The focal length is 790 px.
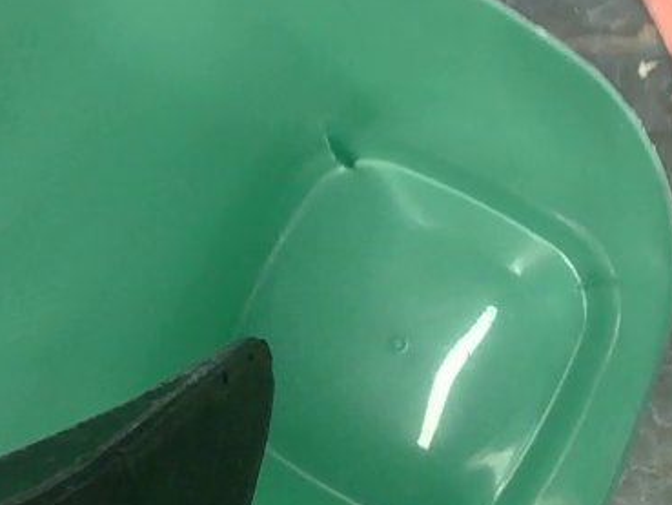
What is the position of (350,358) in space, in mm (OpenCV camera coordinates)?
(8, 51, 385)

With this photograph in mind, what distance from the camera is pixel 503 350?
1.198ft

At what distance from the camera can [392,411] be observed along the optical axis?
14.87 inches

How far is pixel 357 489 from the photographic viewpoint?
0.380 m

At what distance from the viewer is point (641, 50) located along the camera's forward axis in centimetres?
38.7

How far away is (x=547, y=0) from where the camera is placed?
0.405 meters

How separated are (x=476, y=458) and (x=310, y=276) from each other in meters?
0.118

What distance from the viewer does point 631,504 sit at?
14.48 inches

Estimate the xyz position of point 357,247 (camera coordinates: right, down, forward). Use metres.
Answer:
(0.012, -0.003, 0.388)

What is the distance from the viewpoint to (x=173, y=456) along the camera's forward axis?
111 mm

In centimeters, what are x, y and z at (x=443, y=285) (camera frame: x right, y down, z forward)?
(5.2, 1.6, 37.5)

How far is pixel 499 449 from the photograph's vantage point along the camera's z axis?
1.196 ft

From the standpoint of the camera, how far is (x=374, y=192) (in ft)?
1.266
